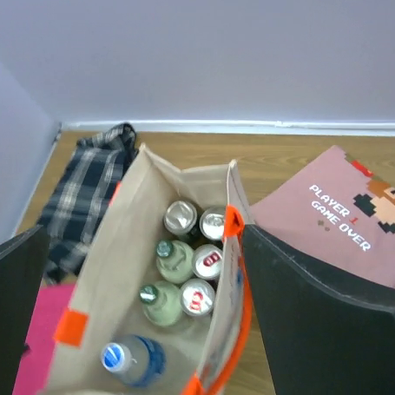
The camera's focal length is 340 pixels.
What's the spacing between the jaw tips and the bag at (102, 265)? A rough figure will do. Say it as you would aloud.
thirty-two centimetres

